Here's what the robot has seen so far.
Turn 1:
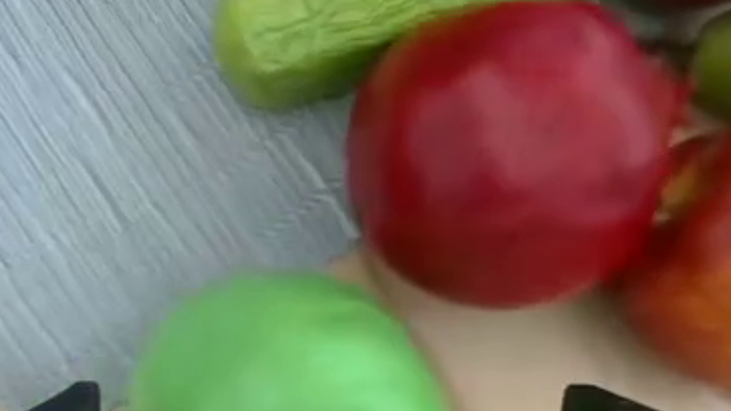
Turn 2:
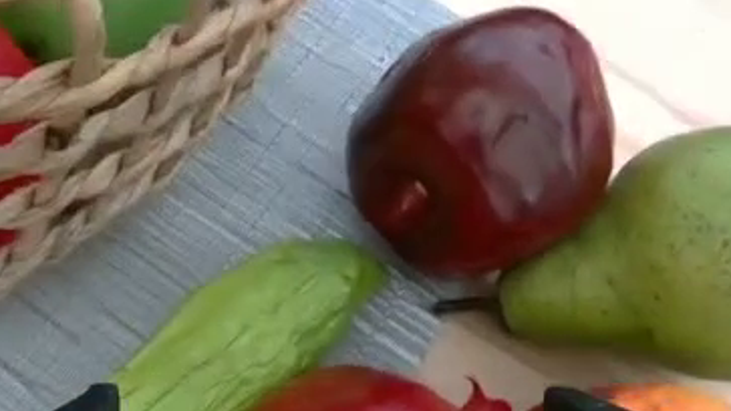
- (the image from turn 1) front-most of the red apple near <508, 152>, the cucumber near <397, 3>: The red apple.
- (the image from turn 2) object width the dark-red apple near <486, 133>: 7.7 cm.
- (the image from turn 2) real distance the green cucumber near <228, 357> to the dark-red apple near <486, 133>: 9.2 cm.
